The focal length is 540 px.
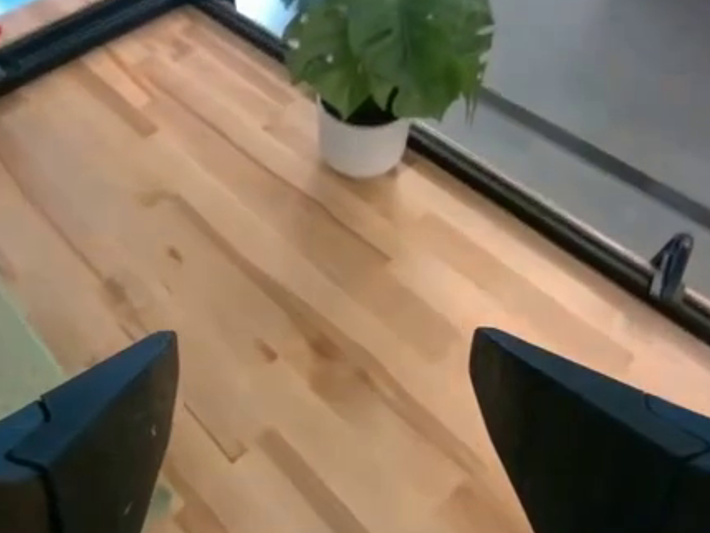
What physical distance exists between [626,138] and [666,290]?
1614 millimetres

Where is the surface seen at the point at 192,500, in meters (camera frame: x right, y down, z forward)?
(-0.123, 0.177, 0.393)

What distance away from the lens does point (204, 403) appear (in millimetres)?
435

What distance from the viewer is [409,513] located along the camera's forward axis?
400 mm

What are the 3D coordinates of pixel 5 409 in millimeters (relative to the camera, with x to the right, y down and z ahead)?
(-201, 83, 286)

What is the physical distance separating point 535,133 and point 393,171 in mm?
1474

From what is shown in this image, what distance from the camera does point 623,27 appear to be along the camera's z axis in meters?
2.27

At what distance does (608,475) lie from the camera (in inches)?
2.98

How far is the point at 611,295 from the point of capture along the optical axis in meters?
0.52

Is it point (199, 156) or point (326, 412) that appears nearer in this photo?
point (326, 412)

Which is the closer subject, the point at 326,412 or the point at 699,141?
the point at 326,412

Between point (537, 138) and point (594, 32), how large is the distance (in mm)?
695

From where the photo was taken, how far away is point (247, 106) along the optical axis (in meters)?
0.65

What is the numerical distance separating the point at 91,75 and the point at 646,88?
1.99m

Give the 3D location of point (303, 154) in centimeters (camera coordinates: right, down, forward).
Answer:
(-5.9, -12.5, 60.2)

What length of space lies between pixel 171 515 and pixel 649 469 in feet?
1.30

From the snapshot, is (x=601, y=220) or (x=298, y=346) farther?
(x=601, y=220)

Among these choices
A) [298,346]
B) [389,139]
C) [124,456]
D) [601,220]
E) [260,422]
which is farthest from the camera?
[601,220]

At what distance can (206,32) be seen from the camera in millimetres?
731

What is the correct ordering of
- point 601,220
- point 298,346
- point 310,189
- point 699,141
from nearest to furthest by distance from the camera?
point 298,346 → point 310,189 → point 601,220 → point 699,141

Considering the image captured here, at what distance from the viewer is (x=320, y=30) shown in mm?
413

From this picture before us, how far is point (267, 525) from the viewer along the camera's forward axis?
1.272ft

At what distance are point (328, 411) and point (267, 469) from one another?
67 millimetres
